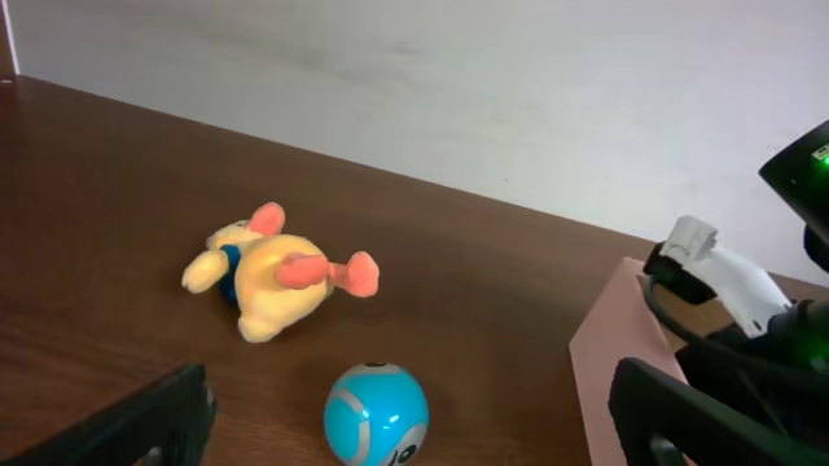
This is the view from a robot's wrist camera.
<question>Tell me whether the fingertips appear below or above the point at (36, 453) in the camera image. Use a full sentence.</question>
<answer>In the camera image, the fingertips are above the point at (36, 453).</answer>
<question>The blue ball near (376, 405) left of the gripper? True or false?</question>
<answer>true</answer>
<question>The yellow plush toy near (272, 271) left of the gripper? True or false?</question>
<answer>true</answer>
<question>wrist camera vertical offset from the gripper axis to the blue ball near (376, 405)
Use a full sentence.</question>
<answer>To line the gripper up with the blue ball near (376, 405) in its own frame, it must move 0.102 m down.</answer>
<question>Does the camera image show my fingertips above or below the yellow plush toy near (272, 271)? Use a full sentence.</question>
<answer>In the camera image, the fingertips are below the yellow plush toy near (272, 271).</answer>
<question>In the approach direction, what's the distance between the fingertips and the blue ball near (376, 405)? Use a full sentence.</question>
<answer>For the fingertips to be even with the blue ball near (376, 405), the arm must advance 0.084 m.</answer>
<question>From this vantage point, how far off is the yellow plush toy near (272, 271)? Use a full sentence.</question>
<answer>The yellow plush toy near (272, 271) lies at roughly 0.277 m from the camera.</answer>
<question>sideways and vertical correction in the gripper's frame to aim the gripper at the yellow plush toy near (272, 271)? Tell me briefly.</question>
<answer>Go 0.095 m left and 0.072 m down.</answer>
